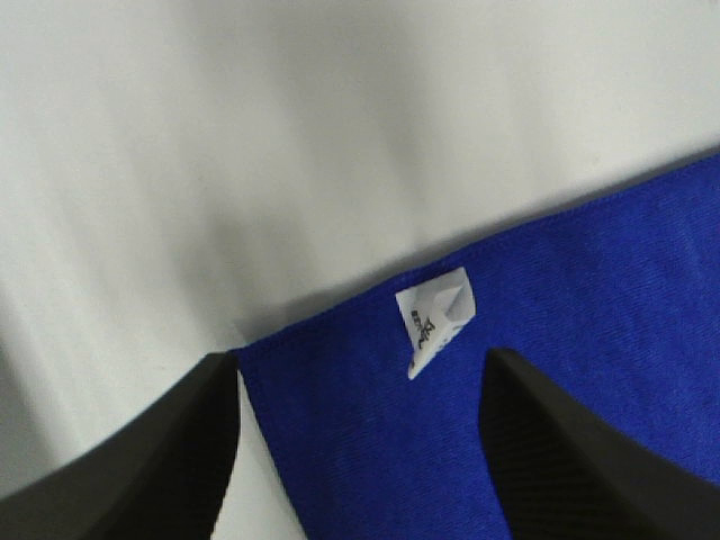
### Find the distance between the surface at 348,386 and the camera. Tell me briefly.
The surface at 348,386 sits 193 mm from the camera.

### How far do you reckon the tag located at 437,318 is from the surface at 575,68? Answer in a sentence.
The vector from the tag located at 437,318 to the surface at 575,68 has a length of 97 mm.

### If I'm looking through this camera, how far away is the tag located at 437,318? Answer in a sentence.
The tag located at 437,318 appears at a camera distance of 170 mm.

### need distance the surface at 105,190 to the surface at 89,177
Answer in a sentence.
The distance separating the surface at 105,190 and the surface at 89,177 is roughly 6 mm.

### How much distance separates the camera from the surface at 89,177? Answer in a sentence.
The distance between the camera and the surface at 89,177 comes out to 175 mm.

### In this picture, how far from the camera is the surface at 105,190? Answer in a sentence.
Seen from the camera, the surface at 105,190 lies at a depth of 176 mm.

